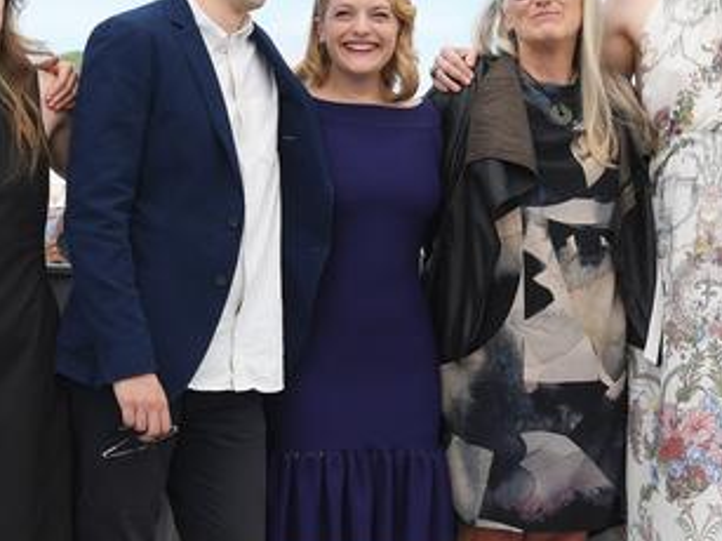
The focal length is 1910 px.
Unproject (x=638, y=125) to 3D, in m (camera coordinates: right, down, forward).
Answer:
(0.61, -0.32, 4.21)

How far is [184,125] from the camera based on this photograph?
3794 mm

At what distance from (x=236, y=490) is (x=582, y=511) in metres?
0.77

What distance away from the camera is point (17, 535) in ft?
12.3

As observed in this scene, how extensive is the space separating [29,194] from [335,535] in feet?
3.07

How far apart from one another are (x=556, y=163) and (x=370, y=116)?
0.41 m

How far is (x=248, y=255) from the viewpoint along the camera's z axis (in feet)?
12.6

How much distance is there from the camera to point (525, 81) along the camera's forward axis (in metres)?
4.15

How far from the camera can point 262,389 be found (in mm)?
3848

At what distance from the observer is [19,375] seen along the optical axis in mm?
3772

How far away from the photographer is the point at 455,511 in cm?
410

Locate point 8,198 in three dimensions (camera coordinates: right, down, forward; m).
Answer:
(-0.70, -0.14, 3.77)

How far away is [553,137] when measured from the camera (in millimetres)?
4088

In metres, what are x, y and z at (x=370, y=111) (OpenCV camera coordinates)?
(0.02, -0.34, 4.06)

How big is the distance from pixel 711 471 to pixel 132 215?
1332 mm

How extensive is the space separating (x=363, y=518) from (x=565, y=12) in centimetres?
116

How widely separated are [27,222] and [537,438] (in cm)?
117

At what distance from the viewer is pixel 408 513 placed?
13.1 ft
